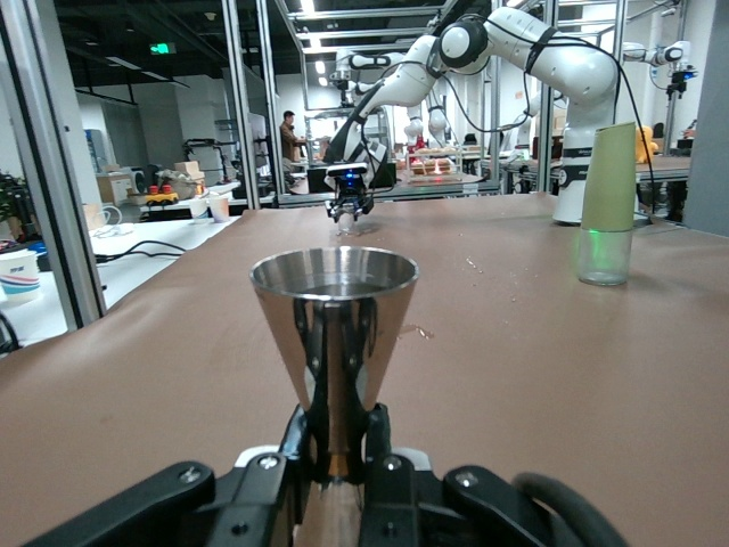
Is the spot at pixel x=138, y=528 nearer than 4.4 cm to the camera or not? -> no
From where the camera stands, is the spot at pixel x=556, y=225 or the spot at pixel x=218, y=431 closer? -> The spot at pixel x=218, y=431 is closest.
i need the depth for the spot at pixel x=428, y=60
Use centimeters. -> It's about 121.5 cm away.
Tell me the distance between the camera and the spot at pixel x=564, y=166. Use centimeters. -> Estimated at 110.8 cm.
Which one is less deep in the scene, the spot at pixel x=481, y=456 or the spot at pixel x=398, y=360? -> The spot at pixel x=481, y=456, by the look of it.
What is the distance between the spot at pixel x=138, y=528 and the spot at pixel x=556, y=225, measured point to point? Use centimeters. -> I get 119.2 cm.
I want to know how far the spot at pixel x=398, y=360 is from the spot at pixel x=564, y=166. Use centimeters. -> That's roughly 86.3 cm.
